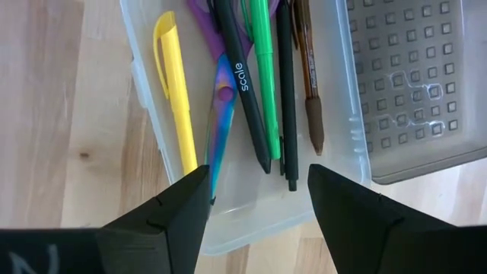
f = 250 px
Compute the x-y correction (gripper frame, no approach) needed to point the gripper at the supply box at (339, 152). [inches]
2.8 inches right, 1.2 inches down
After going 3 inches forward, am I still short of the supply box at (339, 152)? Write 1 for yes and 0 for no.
1
